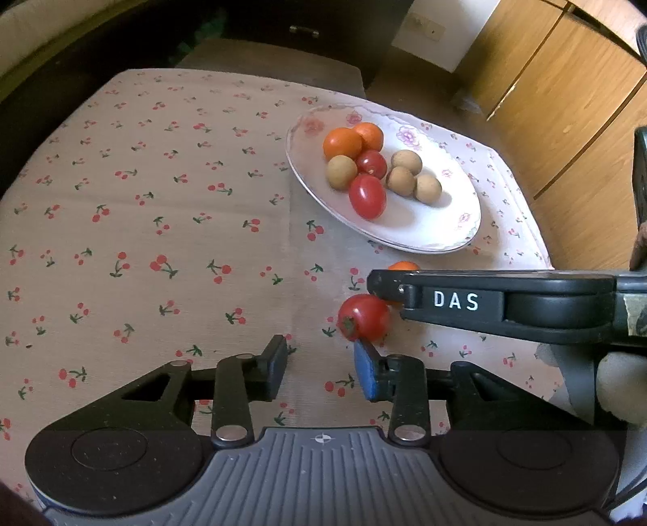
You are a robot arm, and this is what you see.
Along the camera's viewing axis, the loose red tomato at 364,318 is 17.3 centimetres out.
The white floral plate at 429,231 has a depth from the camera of 25.3 centimetres.
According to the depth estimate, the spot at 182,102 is 26.2 centimetres from the camera.
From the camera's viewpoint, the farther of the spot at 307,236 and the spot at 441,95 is the spot at 441,95.
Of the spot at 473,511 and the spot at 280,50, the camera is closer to the spot at 473,511.
